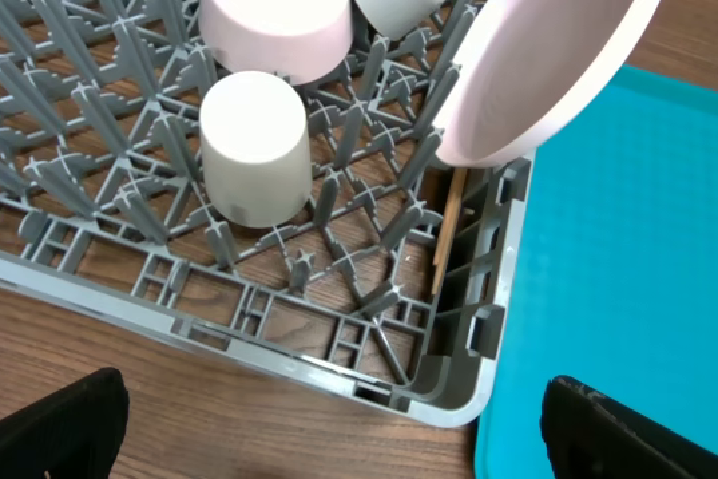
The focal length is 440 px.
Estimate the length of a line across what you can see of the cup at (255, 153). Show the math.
True span: about 10.0 cm
Edges: (250, 71), (260, 227)
Span in pixels = sqrt((260 - 250)^2 + (227 - 71)^2) = 156 px
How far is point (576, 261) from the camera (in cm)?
36.2
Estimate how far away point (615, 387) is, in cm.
33.7
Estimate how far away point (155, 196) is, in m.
0.332
